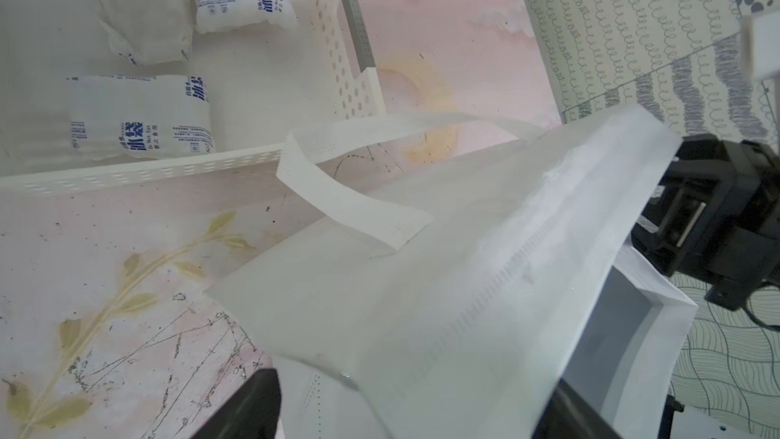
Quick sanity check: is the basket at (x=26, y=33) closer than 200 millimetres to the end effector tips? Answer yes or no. No
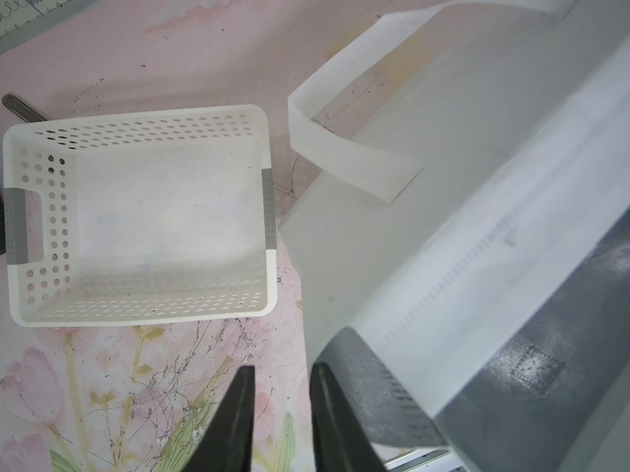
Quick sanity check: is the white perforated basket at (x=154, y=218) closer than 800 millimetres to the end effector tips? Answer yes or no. Yes
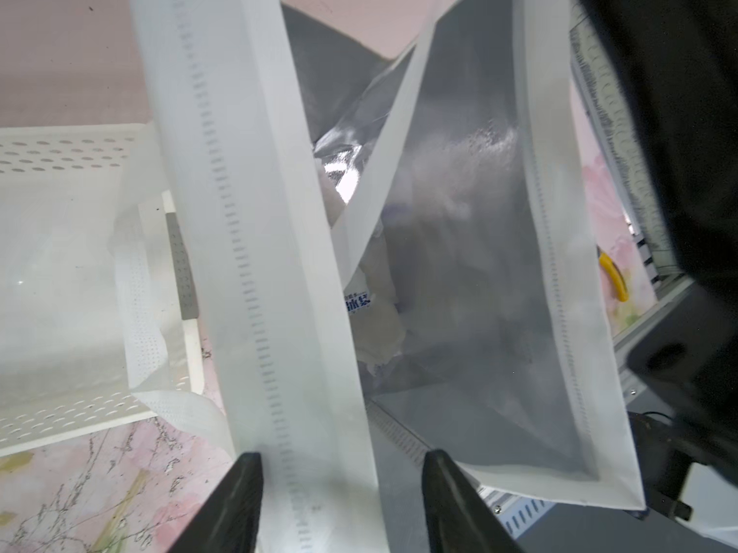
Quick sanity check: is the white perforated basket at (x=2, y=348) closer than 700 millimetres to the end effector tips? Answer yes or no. Yes
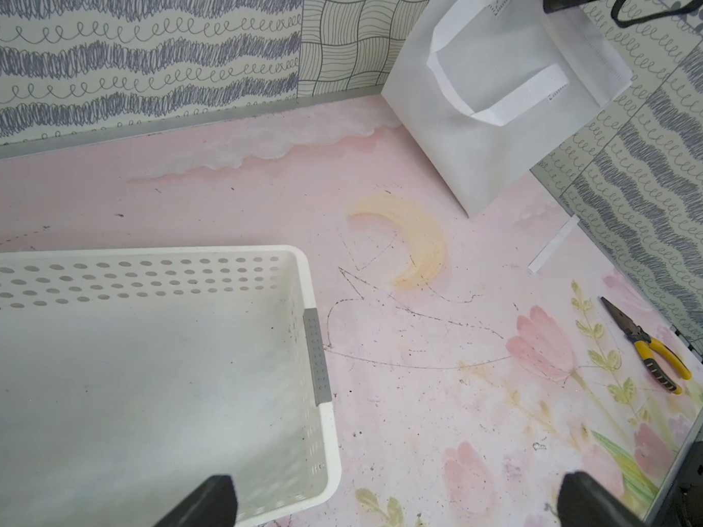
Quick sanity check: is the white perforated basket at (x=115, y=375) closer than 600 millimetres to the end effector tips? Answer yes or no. Yes
